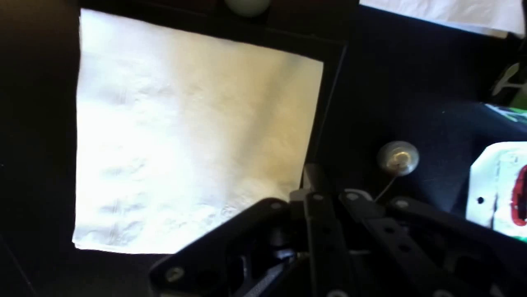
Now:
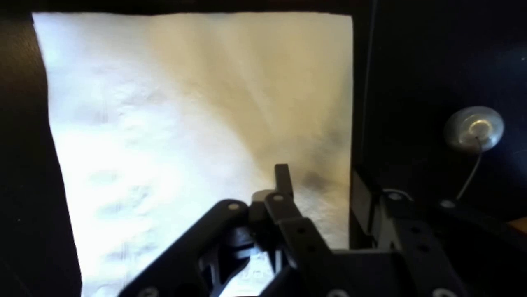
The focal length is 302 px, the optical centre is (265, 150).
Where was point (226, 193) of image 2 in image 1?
[205, 174]
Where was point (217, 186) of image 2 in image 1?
[199, 168]
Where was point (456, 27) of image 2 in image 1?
[400, 78]
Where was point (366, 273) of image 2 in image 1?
on the gripper
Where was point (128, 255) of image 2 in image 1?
[119, 210]
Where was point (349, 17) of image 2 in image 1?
[321, 63]
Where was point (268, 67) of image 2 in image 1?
[256, 87]
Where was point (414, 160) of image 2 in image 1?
[352, 173]
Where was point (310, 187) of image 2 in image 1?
[272, 179]
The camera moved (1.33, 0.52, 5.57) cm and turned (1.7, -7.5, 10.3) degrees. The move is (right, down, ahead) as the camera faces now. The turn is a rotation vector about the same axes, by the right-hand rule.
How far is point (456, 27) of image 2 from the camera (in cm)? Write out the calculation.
Match in image 1: (400, 78)
Lens distortion: small
With the camera's turn undone = (400, 78) rotated by (-1.7, 7.5, -10.3) degrees = (433, 55)
Shift in y = 55 - 27 = 28 px
Pixels from centre = 55 - 150 = -95 px
Depth = (focal length * move down - pixels from centre * move ahead) / shift = (302 * 0.52 - (-95) * 5.57) / 28 = (157.04 - (-529.15)) / 28 = 686.19 / 28 = 24.5 cm
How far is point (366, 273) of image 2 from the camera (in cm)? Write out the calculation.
Match in image 1: it moves with the camera, so can't triangulate
Depth ~ 8.8 cm
